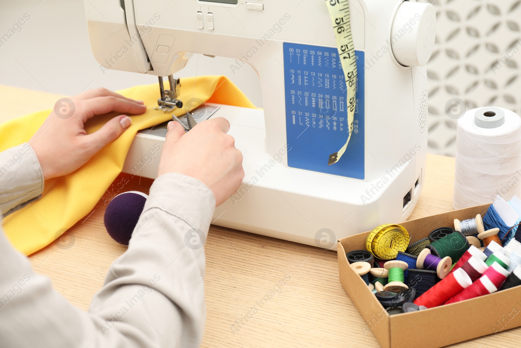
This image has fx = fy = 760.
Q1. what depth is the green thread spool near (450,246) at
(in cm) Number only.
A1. 91.4

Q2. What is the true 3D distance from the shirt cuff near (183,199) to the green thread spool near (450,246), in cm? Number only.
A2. 32.5

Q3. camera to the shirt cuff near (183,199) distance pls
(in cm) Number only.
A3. 84.5

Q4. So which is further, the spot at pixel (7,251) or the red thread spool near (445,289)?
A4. red thread spool near (445,289)

